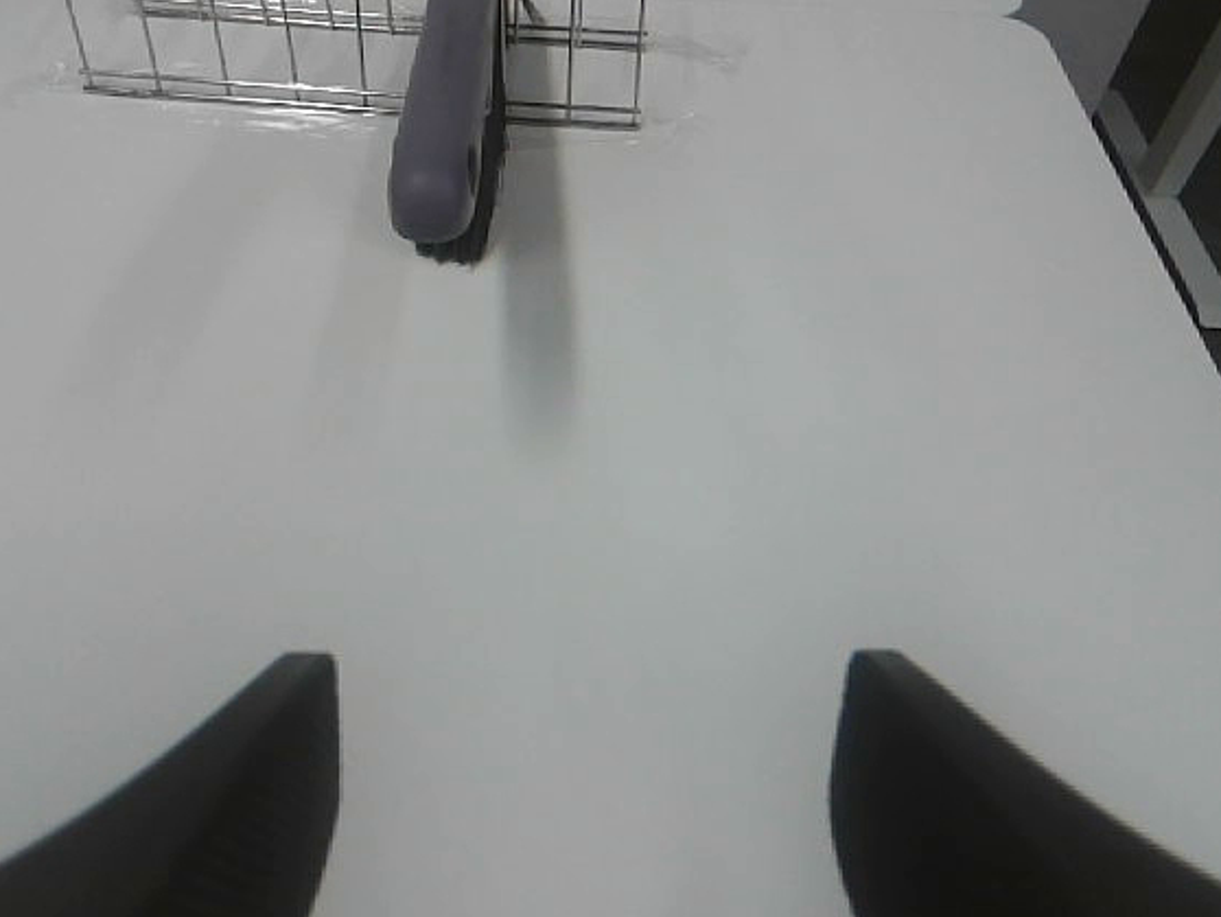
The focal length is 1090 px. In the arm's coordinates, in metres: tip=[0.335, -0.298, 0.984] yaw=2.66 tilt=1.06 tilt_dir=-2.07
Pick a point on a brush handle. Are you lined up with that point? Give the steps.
Brush handle: at (445, 112)
Going straight down, the gripper lands: below the picture
Offset right in the picture: about -0.042 m
Offset up in the picture: about 0.278 m
Picture right, in the arm's axes = (cos(yaw), sin(yaw)) = (cos(2.66), sin(2.66)) = (-0.886, 0.463)
Picture up, in the arm's axes = (-sin(yaw), cos(yaw)) = (-0.463, -0.886)
Move = offset right * picture right + offset up * picture up = -0.042 * (-0.886, 0.463) + 0.278 * (-0.463, -0.886) = (-0.092, -0.266) m
Goal = tip + move = (0.335, -0.298) + (-0.092, -0.266) = (0.243, -0.564) m
Distance to move = sqrt((-0.092)^2 + (-0.266)^2) = 0.281 m
Lined up (within 0.02 m)? 0.281 >= 0.02, so no
